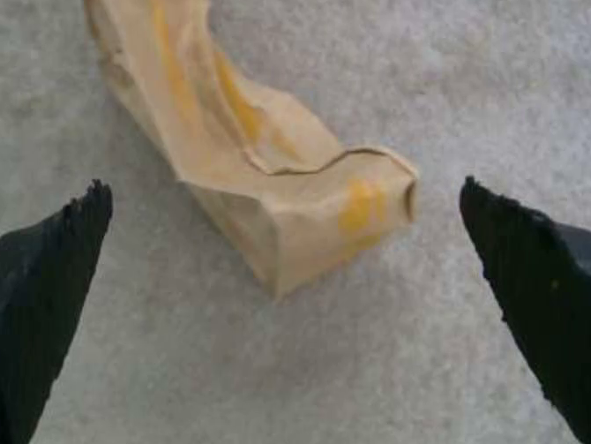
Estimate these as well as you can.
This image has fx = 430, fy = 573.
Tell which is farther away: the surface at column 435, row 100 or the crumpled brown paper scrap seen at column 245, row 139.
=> surface at column 435, row 100
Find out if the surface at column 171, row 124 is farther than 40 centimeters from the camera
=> no
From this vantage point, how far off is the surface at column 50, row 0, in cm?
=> 24.7
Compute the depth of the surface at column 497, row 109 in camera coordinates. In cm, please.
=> 31.0
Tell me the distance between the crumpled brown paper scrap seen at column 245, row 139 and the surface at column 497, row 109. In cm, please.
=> 19.2
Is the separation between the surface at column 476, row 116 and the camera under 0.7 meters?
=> yes
